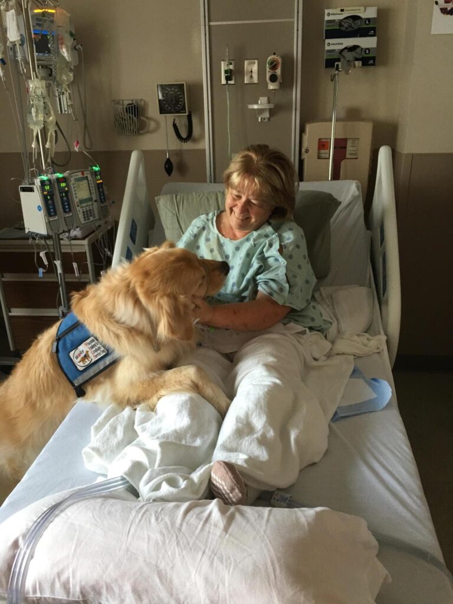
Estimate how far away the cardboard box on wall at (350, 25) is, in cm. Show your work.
Edges: (324, 24), (376, 22)
Actual span ≈ 27.9 cm
Span in the image = √((376 - 324)² + (24 - 22)²) = 52 px
Focal length ≈ 470 px
Depth = focal length × actual span / span in the image = 470 × 27.9 / 52 = 252.2 cm
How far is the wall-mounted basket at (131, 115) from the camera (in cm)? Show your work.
Edges: (114, 119), (148, 119)
Actual span ≈ 20.9 cm
Span in the image = 148 - 114 = 34 px
Depth = focal length × actual span / span in the image = 470 × 20.9 / 34 = 288.9 cm
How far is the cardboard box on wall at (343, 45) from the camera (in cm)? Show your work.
Edges: (324, 54), (376, 51)
Actual span ≈ 28.1 cm
Span in the image = √((376 - 324)² + (54 - 51)²) = 52 px
Depth = focal length × actual span / span in the image = 470 × 28.1 / 52 = 254.0 cm
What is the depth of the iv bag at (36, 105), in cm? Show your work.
Edges: (36, 78), (36, 131)
Actual span ≈ 26.4 cm
Span in the image = 131 - 78 = 53 px
Depth = focal length × actual span / span in the image = 470 × 26.4 / 53 = 234.1 cm
